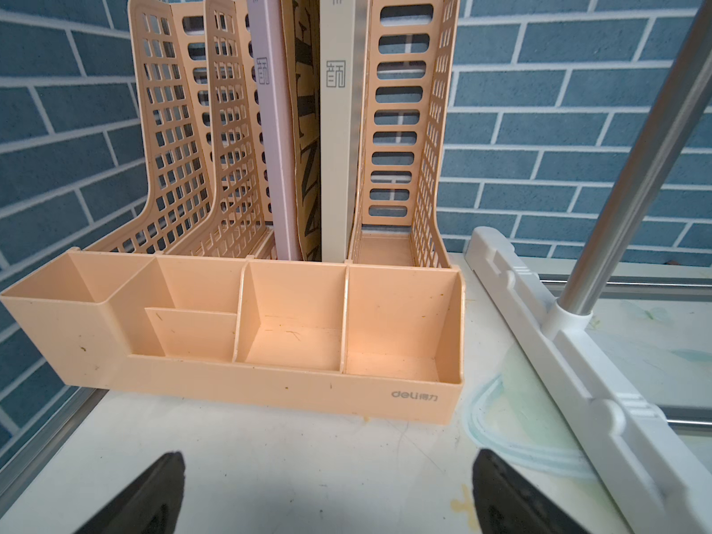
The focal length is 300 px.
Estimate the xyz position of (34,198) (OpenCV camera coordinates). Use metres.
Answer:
(-0.277, -0.056, 0.233)

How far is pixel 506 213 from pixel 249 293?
0.381m

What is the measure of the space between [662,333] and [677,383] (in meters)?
0.067

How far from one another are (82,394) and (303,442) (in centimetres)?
20.0

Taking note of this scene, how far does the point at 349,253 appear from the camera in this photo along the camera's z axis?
0.254 m

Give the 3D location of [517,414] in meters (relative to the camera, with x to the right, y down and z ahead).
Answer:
(0.124, 0.108, 0.239)

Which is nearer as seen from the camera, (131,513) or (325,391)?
(131,513)

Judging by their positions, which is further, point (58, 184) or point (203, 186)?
point (203, 186)

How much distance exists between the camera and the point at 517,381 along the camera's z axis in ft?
0.871

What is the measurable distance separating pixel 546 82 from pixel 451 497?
0.415 metres

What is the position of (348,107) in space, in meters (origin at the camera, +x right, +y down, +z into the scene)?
(-0.006, -0.092, 0.191)

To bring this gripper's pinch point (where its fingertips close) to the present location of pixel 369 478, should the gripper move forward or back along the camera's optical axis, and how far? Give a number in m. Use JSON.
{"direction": "forward", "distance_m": 0.099}

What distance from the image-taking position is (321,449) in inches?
7.97

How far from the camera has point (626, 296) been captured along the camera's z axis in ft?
1.209

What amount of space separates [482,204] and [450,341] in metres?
0.280

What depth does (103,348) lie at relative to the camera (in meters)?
0.189

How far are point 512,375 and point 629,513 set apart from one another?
0.103 meters

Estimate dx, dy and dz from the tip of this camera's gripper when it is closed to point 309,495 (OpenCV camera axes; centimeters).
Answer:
(-2.0, 7.9, 8.7)

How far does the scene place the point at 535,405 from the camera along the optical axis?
0.248 metres

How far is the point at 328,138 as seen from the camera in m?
0.198

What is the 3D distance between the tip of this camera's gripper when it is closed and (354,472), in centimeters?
12.4

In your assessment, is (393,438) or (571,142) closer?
(393,438)

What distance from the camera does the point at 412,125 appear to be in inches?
14.90

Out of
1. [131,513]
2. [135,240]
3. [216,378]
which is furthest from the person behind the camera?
[135,240]

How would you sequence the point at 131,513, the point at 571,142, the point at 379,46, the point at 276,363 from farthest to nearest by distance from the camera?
the point at 571,142
the point at 379,46
the point at 276,363
the point at 131,513

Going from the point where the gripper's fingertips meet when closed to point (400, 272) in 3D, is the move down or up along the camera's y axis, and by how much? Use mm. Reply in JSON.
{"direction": "up", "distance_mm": 52}

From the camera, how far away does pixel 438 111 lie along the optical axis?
32.1cm
